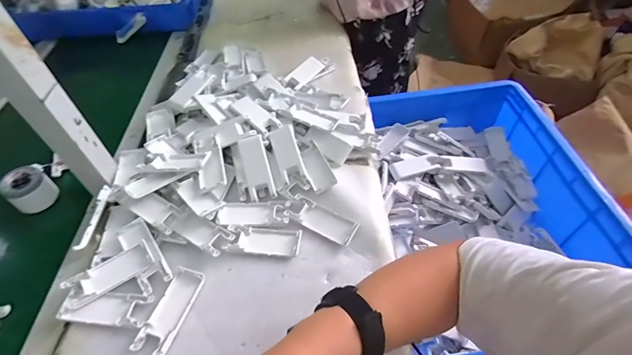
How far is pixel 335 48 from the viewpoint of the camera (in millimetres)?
765

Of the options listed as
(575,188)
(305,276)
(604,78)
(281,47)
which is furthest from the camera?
(604,78)

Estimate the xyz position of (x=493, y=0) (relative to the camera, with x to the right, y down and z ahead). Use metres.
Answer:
(0.874, -0.868, 1.731)

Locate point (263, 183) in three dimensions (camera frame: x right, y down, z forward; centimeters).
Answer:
(-7.9, 0.9, 53.0)

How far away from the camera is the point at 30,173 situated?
533 mm

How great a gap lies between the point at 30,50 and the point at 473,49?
172.4cm

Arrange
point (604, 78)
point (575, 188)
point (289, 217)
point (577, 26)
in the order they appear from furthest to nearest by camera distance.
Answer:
point (577, 26)
point (604, 78)
point (575, 188)
point (289, 217)

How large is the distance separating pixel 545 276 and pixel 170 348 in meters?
0.385

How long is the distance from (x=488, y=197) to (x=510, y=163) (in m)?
0.092

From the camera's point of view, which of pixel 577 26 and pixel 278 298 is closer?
pixel 278 298

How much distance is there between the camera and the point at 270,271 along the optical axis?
46.6 cm

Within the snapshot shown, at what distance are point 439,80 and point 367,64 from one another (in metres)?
0.952

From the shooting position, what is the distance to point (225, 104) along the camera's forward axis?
2.007ft

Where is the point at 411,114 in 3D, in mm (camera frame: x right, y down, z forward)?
(212, -140, 783)

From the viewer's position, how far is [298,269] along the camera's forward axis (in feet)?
1.527

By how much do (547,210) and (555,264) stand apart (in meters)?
0.493

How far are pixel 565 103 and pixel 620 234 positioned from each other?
38.61 inches

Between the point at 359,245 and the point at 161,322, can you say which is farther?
the point at 359,245

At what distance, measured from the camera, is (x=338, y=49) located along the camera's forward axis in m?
0.766

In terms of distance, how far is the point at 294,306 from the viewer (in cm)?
43.5

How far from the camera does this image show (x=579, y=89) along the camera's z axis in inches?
49.79

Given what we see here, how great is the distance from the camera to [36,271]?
26.21 inches

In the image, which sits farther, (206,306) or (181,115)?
(181,115)
